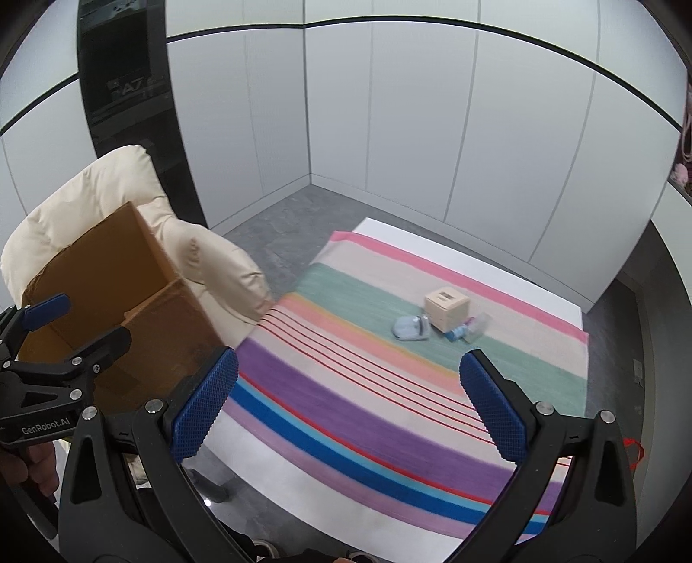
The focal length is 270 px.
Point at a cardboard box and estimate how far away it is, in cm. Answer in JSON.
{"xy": [445, 305], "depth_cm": 35.5}
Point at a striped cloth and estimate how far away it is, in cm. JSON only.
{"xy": [376, 415], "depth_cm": 30.2}
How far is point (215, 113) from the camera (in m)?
0.912
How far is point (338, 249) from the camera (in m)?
0.521
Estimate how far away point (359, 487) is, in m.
0.236
